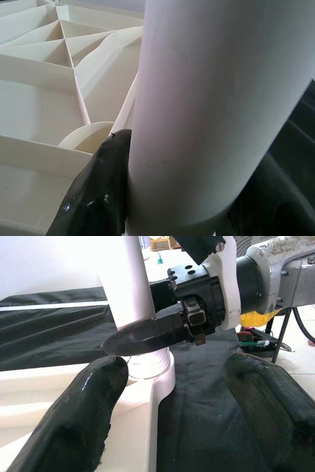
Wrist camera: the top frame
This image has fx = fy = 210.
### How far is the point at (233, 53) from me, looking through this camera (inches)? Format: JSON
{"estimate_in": 1.9}

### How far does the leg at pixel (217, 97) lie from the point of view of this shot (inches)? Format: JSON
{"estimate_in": 2.1}

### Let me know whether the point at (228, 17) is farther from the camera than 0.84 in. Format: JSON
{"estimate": true}

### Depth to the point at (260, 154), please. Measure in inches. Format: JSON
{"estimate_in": 2.2}

